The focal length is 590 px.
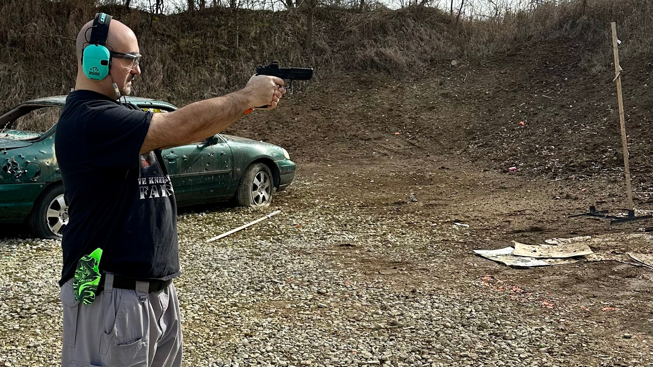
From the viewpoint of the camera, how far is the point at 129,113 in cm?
214

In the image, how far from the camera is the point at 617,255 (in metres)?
6.29

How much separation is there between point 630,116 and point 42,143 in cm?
1242

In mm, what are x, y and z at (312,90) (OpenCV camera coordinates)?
(-436, -2986, 19000)

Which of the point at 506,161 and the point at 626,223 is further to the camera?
the point at 506,161

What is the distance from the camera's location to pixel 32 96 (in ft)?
57.6

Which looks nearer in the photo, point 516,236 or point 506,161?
point 516,236

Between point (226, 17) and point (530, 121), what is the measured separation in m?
12.3

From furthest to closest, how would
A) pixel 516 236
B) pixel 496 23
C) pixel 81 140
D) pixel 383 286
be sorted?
pixel 496 23 → pixel 516 236 → pixel 383 286 → pixel 81 140

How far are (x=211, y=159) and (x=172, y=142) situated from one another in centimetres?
597

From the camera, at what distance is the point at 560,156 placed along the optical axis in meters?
12.9

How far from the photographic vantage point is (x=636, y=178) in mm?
10852

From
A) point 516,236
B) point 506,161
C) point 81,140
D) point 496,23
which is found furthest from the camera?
point 496,23

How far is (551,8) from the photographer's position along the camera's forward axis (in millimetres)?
20250

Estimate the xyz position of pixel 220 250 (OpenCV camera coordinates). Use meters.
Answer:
(-1.20, 0.76, 6.64)

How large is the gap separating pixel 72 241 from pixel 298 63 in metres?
19.0

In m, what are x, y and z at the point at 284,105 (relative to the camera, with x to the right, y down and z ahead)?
(-1.29, -2.41, 18.25)

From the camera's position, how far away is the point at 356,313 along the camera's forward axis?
15.9 feet

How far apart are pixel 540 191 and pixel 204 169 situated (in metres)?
6.09

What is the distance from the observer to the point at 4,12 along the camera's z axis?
1864cm

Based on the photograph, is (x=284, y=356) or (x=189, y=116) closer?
(x=189, y=116)

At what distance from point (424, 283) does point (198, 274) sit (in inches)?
86.1

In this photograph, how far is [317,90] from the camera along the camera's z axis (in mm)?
19047
